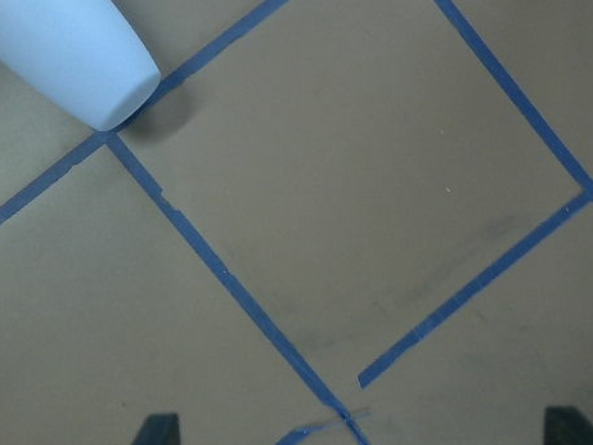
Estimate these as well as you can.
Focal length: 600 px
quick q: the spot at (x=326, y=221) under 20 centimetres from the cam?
nope
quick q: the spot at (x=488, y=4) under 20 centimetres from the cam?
nope
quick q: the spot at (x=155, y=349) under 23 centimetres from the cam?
nope
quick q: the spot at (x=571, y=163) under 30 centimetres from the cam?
nope
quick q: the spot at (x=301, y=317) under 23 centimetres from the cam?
nope
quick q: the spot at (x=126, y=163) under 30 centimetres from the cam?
nope
